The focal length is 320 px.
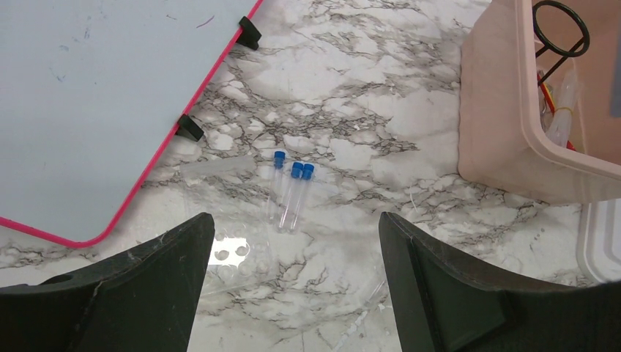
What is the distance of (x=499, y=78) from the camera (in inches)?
14.55

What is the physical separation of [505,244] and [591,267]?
12.6cm

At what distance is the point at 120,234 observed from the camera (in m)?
0.320

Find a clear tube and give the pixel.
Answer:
(277, 183)

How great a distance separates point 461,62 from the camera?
494 mm

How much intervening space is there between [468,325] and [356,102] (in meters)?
0.389

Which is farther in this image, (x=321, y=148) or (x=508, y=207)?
(x=508, y=207)

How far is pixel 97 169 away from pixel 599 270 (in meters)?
0.614

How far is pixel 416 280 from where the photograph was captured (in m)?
0.102

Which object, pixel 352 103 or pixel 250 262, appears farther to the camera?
pixel 352 103

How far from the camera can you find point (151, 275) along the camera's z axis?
89 millimetres

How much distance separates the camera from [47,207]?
26.1 cm

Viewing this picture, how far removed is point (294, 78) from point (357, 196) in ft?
0.583

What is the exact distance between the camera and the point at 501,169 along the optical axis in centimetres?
37.2

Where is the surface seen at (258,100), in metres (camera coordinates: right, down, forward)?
(-0.070, -0.100, 0.401)

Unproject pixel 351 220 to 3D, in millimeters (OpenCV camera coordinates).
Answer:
(45, 48, 380)

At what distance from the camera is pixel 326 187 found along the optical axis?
1.264 ft

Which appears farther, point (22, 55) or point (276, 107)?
point (276, 107)
